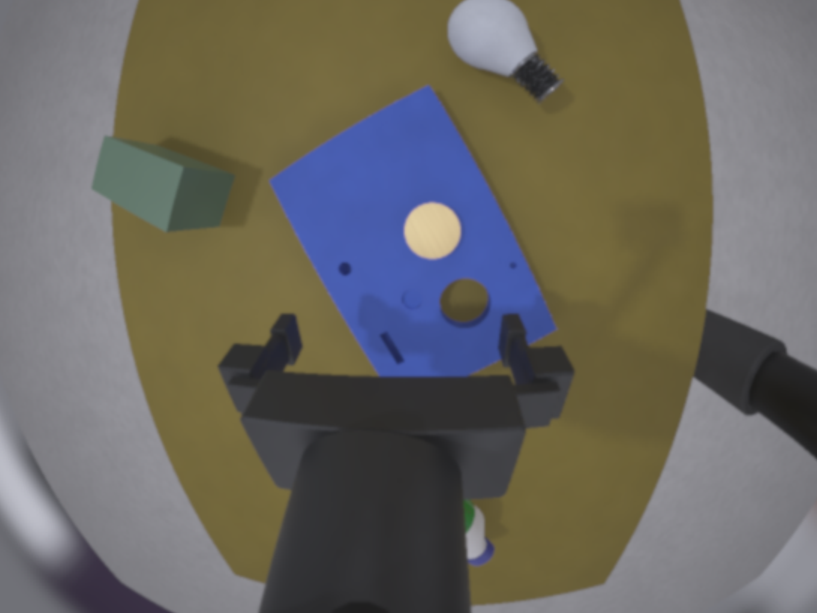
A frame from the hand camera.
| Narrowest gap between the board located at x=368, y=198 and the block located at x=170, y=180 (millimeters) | 39 |
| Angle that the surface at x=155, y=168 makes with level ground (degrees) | 0 |
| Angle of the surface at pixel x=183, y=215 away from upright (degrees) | 0 |
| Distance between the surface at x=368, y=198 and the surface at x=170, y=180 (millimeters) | 131 |
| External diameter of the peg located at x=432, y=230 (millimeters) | 34 |
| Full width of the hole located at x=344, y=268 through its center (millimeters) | 9 |
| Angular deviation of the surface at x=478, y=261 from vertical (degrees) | 90 |
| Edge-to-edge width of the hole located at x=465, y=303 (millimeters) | 34 |
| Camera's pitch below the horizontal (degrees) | 74 |
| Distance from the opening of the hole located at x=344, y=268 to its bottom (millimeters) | 11 |
